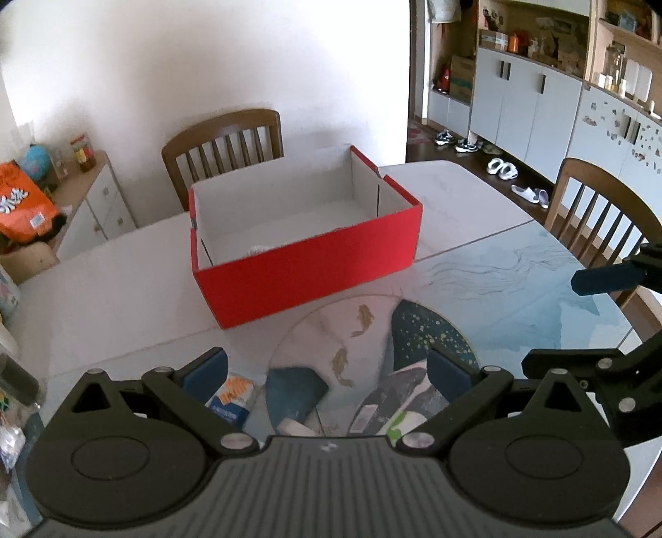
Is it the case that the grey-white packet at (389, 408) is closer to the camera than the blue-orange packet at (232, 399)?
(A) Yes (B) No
(A) Yes
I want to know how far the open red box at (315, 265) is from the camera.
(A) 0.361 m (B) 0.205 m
(A) 0.361 m
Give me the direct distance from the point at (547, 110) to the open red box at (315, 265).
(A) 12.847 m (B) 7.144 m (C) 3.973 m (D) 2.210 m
(D) 2.210 m
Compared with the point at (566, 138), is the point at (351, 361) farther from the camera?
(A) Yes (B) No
(B) No
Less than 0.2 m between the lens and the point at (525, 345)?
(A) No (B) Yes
(A) No
